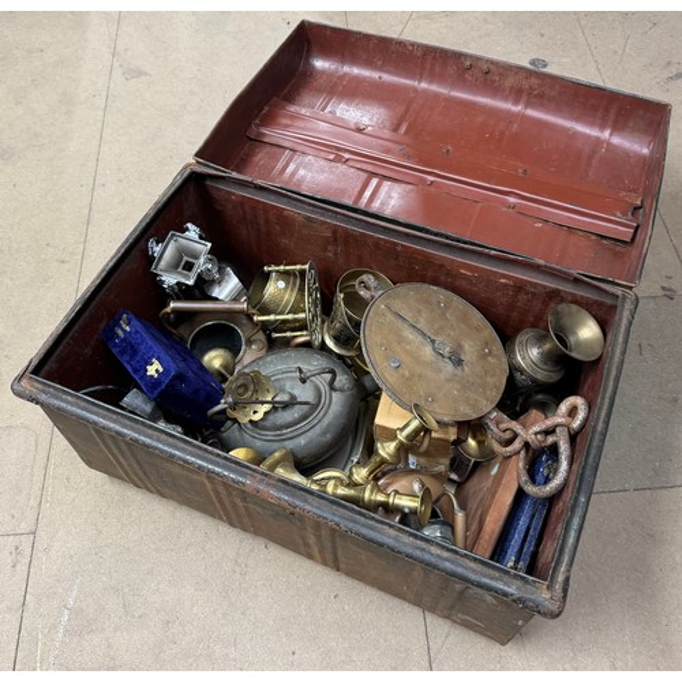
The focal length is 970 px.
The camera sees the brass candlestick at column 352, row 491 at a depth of 106 centimeters.
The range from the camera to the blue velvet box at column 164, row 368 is 112 centimeters.
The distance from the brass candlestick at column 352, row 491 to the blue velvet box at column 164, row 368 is 26 centimeters.
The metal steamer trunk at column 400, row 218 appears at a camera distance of 120 centimeters.
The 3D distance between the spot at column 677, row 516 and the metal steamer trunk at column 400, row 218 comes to 53 centimeters.
